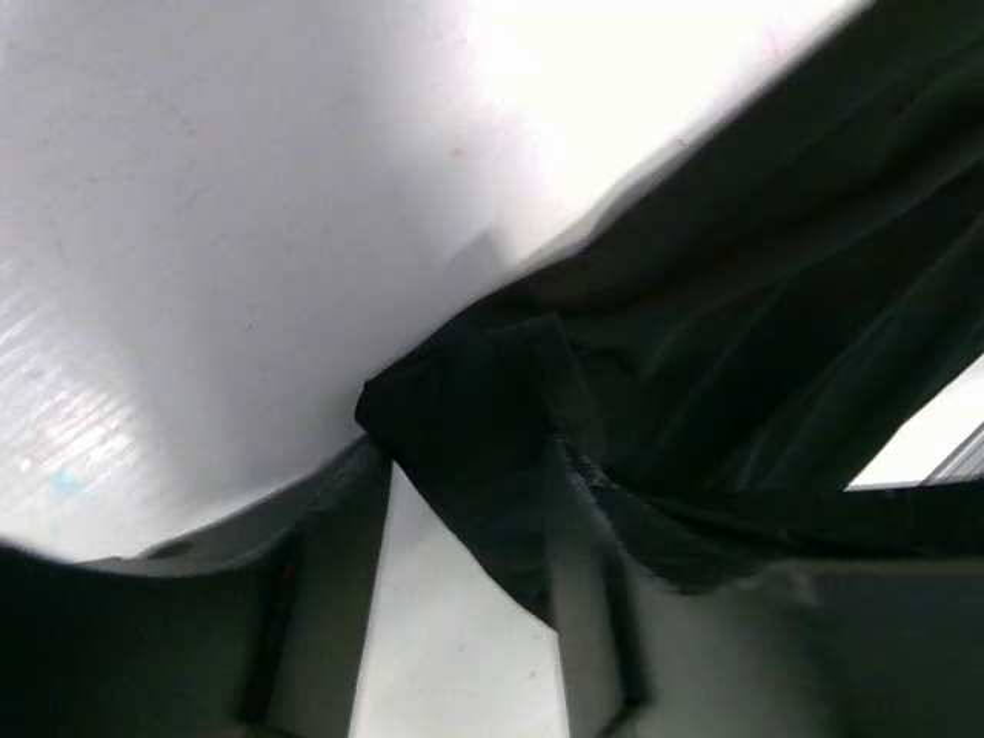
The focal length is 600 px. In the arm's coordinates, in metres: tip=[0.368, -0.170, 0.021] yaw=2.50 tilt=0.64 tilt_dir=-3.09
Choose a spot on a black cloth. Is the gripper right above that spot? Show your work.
Black cloth: pixel (757, 315)
Where the gripper would land: (465, 444)
Gap right in the image ≈ 0.108 m
Gap up in the image ≈ 0.011 m
Image right, in the arm's axes = (cos(yaw), sin(yaw)) = (cos(2.50), sin(2.50)) = (-0.801, 0.598)
Image up, in the arm's axes = (-sin(yaw), cos(yaw)) = (-0.598, -0.801)
Move = gap right × image right + gap up × image up = 0.108 × (-0.801, 0.598) + 0.011 × (-0.598, -0.801) = (-0.093, 0.056) m
New position = tip + move = (0.368, -0.170) + (-0.093, 0.056) = (0.275, -0.114) m
Distance to move = √((-0.093)² + 0.056²) = 0.109 m
Lined up (within 0.02 m)? 0.109 ≥ 0.02, so no
